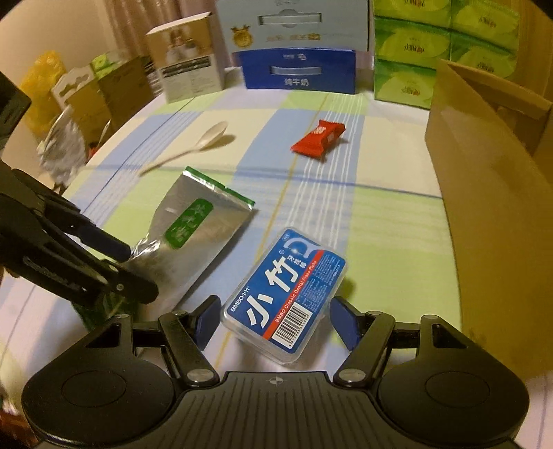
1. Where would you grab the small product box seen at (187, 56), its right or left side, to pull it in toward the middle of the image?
right
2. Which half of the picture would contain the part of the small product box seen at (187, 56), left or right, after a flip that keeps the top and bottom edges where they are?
right
